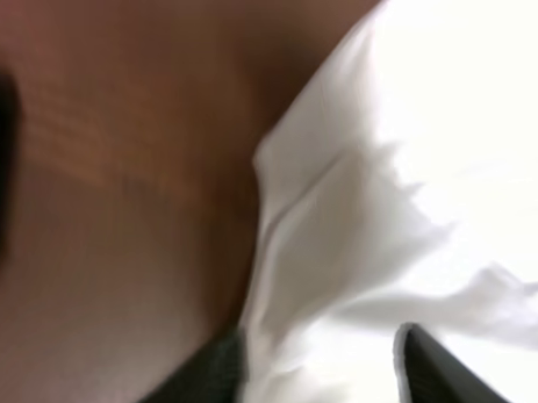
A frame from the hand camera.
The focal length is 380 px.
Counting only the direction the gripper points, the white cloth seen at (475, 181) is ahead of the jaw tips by 6 in.
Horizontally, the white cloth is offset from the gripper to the right.
